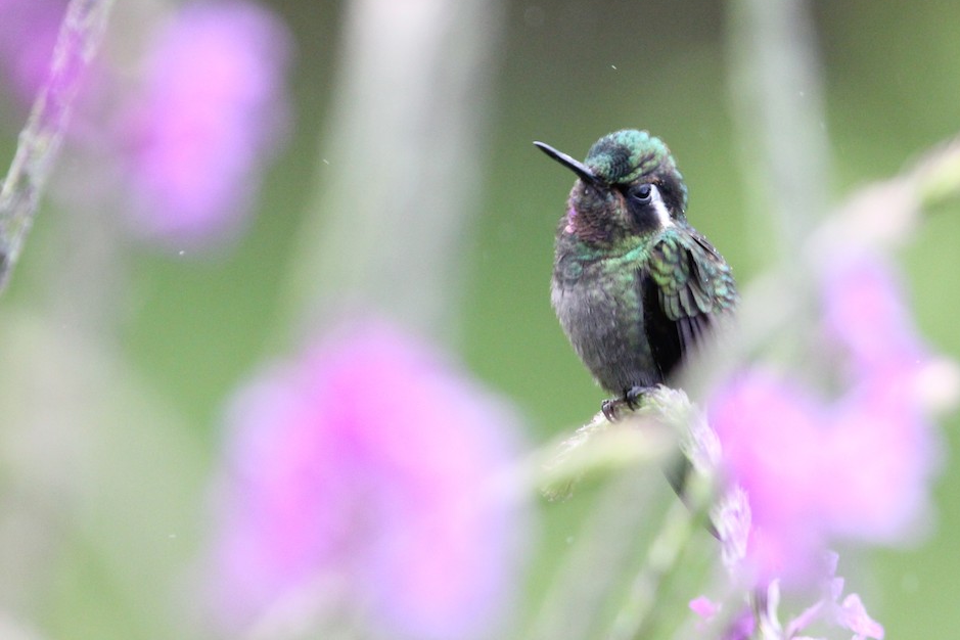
The image puts the bird perched on stem located at (633, 266) at a depth of 42 cm.
A straight line from the pink flower located at (203, 119) to the bird perched on stem located at (633, 266) would be 8 cm long.
Of the pink flower located at (203, 119) and point (317, 304), the lower depth value goes to point (317, 304).
Seen from the camera, point (684, 244) lies at a depth of 41 cm.
Of point (788, 365) and point (608, 345), the more remote from the camera is point (608, 345).
Between point (317, 304) and point (684, 244), the distance is 15 cm.
